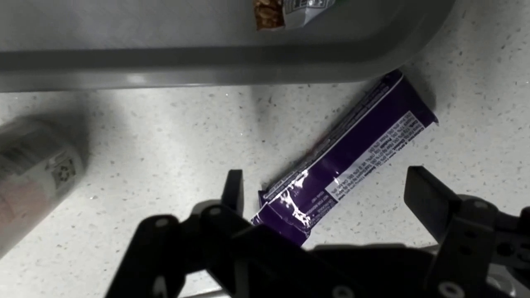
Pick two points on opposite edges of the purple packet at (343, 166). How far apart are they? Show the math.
Real span ≈ 3.5 cm
Edges: (321, 141), (358, 183)
Apparent span = √((358 - 321)² + (183 - 141)²) = 56 px
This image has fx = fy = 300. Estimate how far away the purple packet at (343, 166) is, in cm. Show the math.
Distance = focal length · real span / apparent span = 300 · 3.5 / 56 = 18.8 cm
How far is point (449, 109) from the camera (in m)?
0.20
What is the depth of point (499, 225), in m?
0.11
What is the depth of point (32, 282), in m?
0.24
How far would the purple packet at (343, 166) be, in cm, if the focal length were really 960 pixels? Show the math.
Distance = focal length · real span / apparent span = 960 · 3.5 / 56 = 60.0 cm
